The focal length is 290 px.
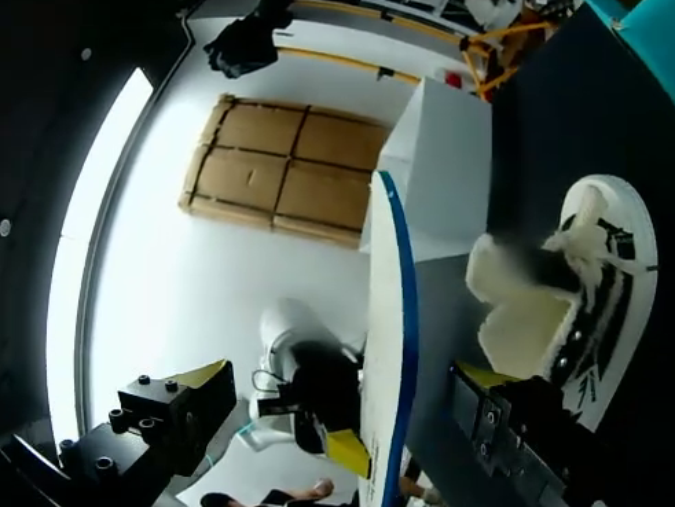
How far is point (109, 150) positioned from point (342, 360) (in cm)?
193.6

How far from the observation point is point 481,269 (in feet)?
0.62

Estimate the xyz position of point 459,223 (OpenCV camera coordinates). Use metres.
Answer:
(0.184, -0.047, 0.408)

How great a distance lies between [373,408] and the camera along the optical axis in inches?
5.98

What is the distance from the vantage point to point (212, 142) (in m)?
1.57

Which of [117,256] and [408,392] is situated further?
[117,256]

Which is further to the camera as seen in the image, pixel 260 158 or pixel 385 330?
pixel 260 158

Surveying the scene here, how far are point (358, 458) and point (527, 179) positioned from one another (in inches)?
14.87

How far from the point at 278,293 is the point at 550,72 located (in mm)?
1551

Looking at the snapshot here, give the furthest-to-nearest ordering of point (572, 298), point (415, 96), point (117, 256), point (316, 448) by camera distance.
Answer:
point (117, 256) → point (415, 96) → point (316, 448) → point (572, 298)

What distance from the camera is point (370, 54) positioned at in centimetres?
181.6

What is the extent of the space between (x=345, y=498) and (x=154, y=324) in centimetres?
168.7

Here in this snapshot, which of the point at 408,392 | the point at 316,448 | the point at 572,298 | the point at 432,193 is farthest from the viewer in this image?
the point at 432,193

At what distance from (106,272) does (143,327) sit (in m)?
0.49

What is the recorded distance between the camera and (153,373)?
145.6 centimetres

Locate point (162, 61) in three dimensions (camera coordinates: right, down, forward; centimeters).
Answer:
(-144.5, -161.0, 168.4)

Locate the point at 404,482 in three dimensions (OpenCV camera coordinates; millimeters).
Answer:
(357, 1219, 1158)

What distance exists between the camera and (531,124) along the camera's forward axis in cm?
31.8

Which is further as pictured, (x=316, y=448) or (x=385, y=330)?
(x=316, y=448)

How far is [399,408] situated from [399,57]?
231.1 centimetres

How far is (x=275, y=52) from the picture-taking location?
1172mm

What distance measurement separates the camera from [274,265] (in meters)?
1.61

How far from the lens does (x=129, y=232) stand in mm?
1570
